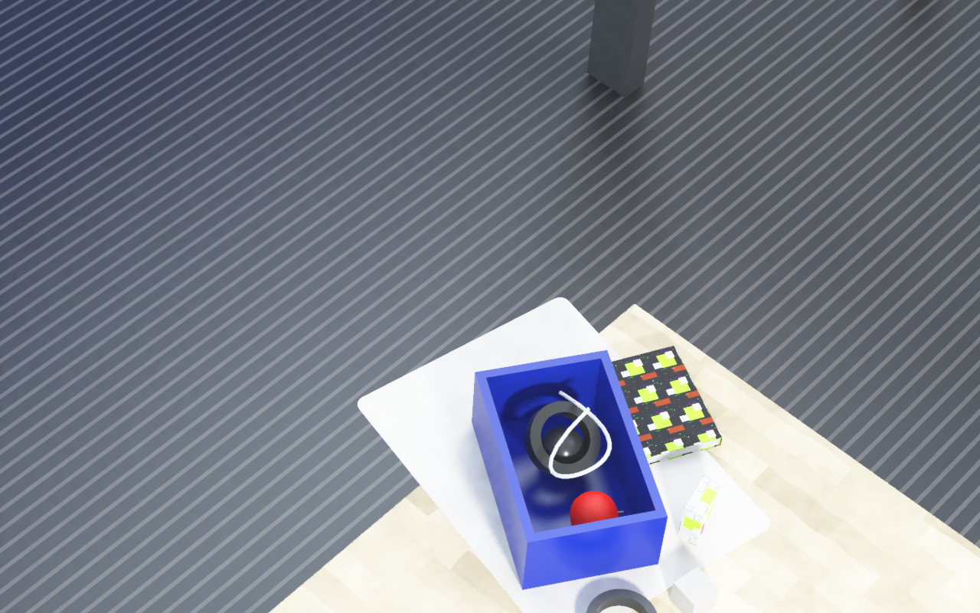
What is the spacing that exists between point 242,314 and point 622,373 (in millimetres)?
1287

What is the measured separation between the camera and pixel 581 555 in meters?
2.79

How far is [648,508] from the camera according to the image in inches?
110.72

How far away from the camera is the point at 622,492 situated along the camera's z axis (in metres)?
2.93

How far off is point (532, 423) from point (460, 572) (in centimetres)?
23.6

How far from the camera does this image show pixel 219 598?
12.108 feet

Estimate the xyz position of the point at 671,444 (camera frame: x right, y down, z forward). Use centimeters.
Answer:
(26.7, 20.3, 297.1)

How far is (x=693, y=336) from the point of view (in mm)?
4143

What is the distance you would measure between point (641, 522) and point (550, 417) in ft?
1.01

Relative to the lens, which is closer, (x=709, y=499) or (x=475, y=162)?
(x=709, y=499)

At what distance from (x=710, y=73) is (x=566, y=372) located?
1.86 metres

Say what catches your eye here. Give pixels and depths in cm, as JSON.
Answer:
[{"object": "book", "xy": [665, 405], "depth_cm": 301.7}]

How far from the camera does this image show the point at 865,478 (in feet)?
9.76

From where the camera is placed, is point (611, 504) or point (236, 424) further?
point (236, 424)

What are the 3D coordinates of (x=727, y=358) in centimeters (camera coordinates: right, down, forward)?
(48.5, 10.7, 410.9)

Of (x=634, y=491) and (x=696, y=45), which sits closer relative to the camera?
(x=634, y=491)

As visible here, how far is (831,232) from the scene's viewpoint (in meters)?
4.35

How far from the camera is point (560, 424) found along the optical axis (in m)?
3.01
